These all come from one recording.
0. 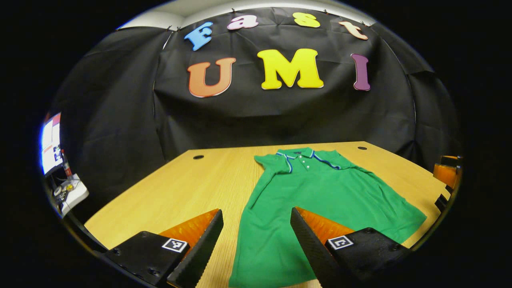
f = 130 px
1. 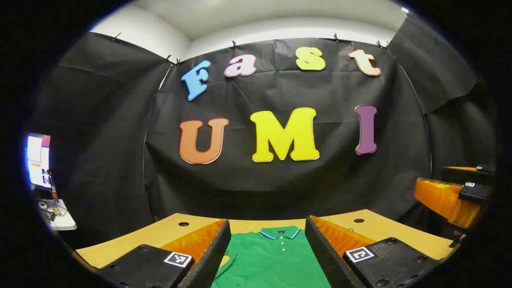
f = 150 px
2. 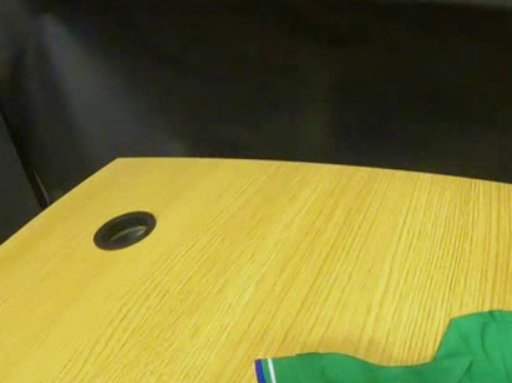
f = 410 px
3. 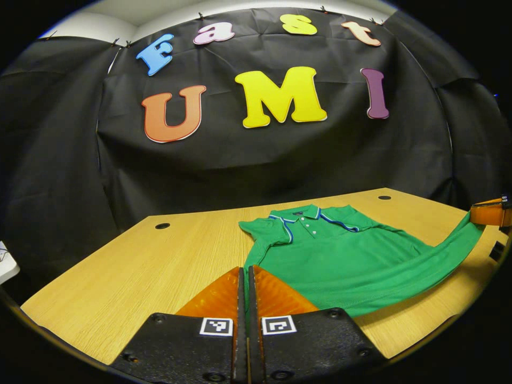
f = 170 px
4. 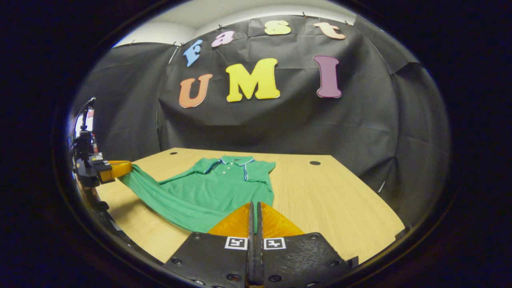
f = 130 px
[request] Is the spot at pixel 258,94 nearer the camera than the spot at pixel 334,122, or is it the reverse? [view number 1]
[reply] The spot at pixel 334,122.
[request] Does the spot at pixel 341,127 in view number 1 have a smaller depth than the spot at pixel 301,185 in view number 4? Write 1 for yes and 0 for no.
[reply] 0
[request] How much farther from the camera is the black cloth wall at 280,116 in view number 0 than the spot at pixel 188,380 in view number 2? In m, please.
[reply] 0.432m.
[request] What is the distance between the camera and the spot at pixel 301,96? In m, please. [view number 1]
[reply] ~0.701m.
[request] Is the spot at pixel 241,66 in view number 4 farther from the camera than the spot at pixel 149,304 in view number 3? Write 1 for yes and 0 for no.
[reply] 1
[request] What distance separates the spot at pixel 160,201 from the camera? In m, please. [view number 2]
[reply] ~0.395m.
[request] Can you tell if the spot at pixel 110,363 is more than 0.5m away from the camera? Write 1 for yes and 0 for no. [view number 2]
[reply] 0
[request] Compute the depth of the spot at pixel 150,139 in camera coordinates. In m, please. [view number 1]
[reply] ~0.807m.
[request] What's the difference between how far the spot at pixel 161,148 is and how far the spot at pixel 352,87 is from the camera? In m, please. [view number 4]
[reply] ~0.437m.
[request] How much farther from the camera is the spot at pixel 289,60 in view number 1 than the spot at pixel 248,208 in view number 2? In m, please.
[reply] 0.373m.
